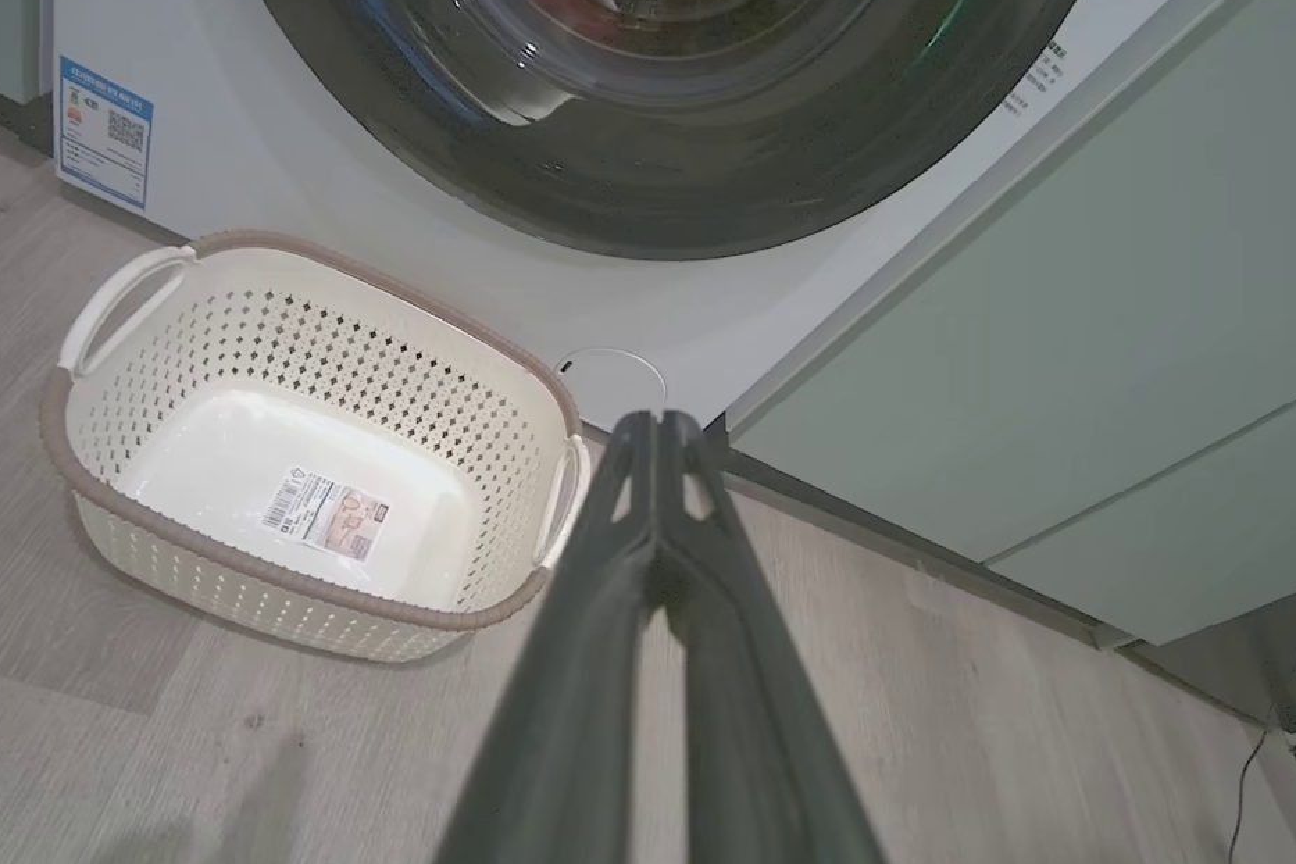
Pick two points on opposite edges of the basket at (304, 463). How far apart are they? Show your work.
Real size ≈ 24.9 cm
Edge pixels: (231, 620), (391, 280)
Apparent size = sqrt((391 - 231)^2 + (620 - 280)^2) = 376 px
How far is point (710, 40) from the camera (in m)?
0.452
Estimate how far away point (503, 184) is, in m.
0.476
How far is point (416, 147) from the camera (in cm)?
46.1
